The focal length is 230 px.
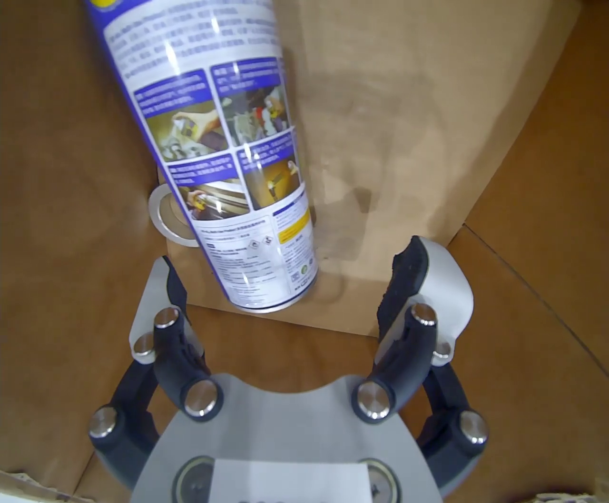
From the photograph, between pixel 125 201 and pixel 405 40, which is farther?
pixel 125 201

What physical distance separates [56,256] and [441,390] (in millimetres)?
152

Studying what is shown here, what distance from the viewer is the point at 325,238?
0.174 meters

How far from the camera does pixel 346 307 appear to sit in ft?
0.716

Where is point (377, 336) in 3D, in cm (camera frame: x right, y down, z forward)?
(9.1, 10.0, 24.3)

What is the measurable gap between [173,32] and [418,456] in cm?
12.6

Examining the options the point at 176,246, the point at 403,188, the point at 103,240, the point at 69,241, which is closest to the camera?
the point at 69,241

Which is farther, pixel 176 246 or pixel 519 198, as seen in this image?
pixel 176 246

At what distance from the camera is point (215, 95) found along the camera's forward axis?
0.071m

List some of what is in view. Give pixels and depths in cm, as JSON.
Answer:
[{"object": "can", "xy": [229, 156], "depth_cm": 8.2}]

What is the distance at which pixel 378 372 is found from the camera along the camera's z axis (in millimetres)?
63

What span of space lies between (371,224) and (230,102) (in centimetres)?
12.4

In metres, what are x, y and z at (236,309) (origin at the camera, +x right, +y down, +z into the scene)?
(-0.058, 0.066, 0.229)

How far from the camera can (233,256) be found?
106 millimetres

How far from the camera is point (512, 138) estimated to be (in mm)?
125

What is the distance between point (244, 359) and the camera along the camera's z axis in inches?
7.90

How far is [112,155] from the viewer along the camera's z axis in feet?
0.351

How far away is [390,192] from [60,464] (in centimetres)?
24.7
